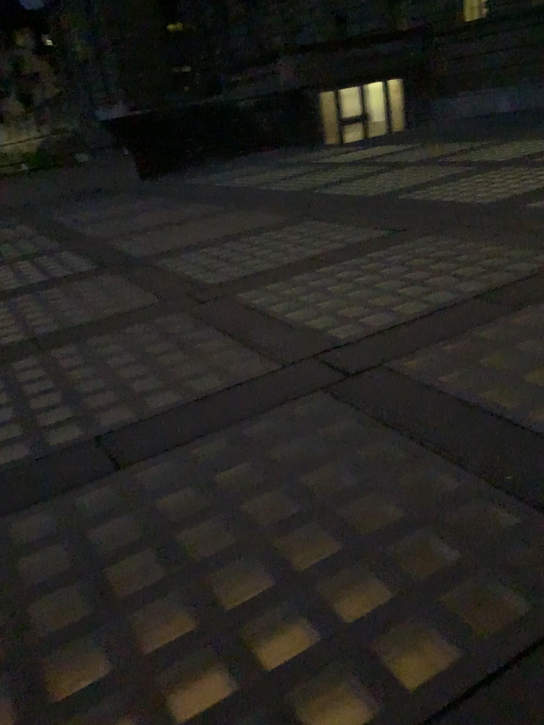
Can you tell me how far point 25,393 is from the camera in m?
3.65

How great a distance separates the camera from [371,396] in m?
3.04

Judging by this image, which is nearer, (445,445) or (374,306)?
(445,445)

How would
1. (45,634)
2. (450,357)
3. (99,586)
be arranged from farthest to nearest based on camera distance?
(450,357), (99,586), (45,634)

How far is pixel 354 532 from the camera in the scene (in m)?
2.13

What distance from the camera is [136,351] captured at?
4.09 metres

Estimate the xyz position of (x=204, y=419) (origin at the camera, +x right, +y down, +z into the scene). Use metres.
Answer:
(-0.34, 0.33, 3.07)

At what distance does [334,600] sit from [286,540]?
0.33 metres

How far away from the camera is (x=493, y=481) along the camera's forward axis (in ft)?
7.38

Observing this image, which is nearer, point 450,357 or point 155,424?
point 155,424

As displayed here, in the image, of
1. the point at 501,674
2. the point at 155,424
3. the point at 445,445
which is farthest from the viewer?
the point at 155,424

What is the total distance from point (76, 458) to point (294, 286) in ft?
8.43

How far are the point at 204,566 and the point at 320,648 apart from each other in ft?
1.79

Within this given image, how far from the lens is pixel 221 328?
4.27 m

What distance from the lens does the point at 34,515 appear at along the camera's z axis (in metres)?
2.49

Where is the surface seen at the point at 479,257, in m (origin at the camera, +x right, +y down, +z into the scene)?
(1.68, -0.78, 4.86)

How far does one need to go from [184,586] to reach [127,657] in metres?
0.30

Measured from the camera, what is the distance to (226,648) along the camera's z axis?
68.5 inches

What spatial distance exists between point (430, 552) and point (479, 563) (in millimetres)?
160

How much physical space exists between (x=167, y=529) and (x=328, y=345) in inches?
69.3

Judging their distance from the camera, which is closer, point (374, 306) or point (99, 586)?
point (99, 586)

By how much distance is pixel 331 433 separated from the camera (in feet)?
9.10

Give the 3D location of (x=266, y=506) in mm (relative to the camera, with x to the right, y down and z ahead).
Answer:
(-17, 587, 2324)
